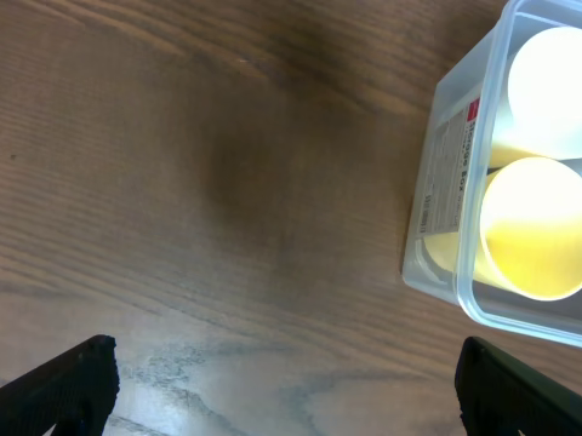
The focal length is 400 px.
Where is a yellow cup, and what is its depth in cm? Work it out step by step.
Pixel: (541, 236)
Opposite edges: (534, 298), (550, 159)
Apparent size = √((550 − 534)² + (298 − 159)²) = 140 px
True size ≈ 7.7 cm
Depth = focal length × true size ÷ apparent size = 400 × 7.7 ÷ 140 = 22.0 cm
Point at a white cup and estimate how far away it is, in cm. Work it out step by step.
Pixel: (565, 97)
Opposite edges: (548, 29), (563, 159)
Apparent size = √((563 − 548)² + (159 − 29)²) = 131 px
True size ≈ 7.4 cm
Depth = focal length × true size ÷ apparent size = 400 × 7.4 ÷ 131 = 22.6 cm
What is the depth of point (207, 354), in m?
0.268
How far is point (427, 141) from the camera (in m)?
0.298
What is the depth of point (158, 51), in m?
0.281
